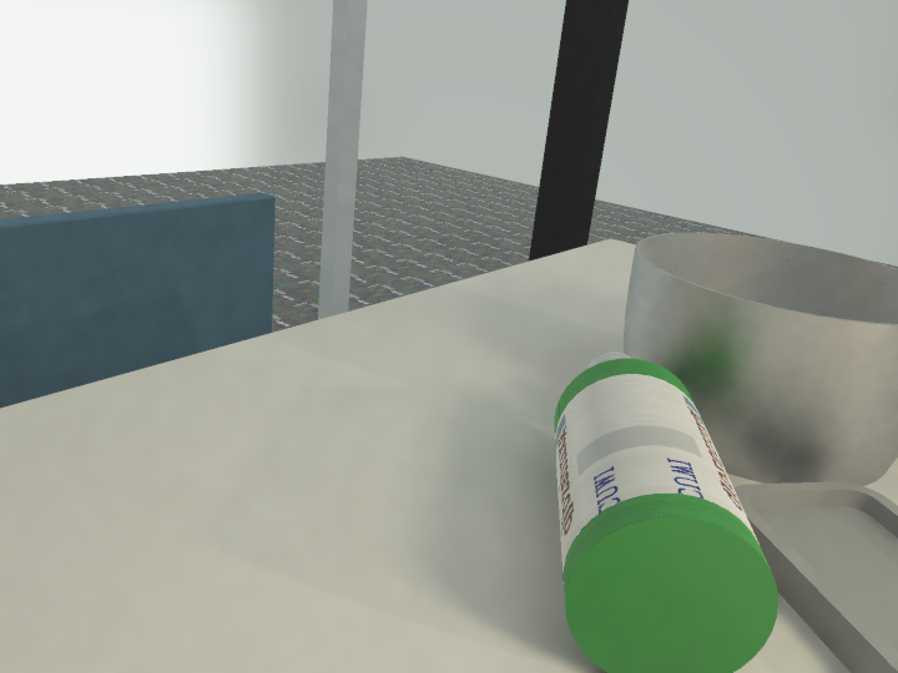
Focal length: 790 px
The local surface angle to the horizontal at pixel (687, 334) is 87°.
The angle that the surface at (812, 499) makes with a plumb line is 0°.
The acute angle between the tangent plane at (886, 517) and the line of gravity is 2°.
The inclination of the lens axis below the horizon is 21°.
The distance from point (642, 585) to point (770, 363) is 17 centimetres.
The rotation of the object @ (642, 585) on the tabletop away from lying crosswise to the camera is 84°.
